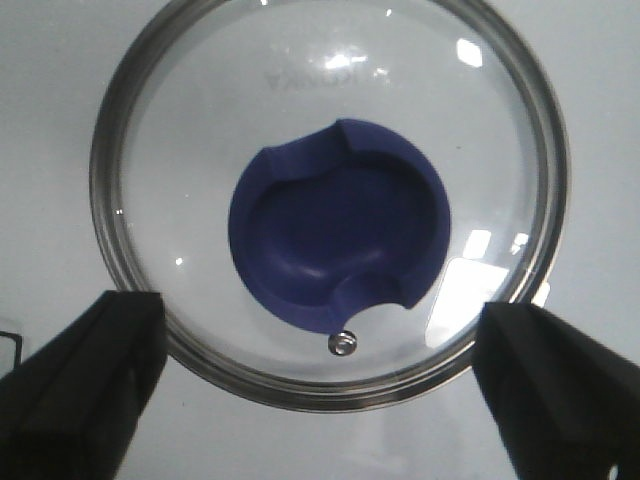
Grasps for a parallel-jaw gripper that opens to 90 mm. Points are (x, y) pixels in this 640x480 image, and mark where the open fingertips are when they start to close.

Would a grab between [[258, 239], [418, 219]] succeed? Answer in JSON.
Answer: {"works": false, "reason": "too_narrow"}

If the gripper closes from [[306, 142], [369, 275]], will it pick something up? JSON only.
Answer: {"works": false, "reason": "too_narrow"}

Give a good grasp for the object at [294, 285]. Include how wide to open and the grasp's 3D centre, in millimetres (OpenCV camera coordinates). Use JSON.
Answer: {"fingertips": [[210, 239], [464, 183]], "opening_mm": 87, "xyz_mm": [5, -2, 164]}

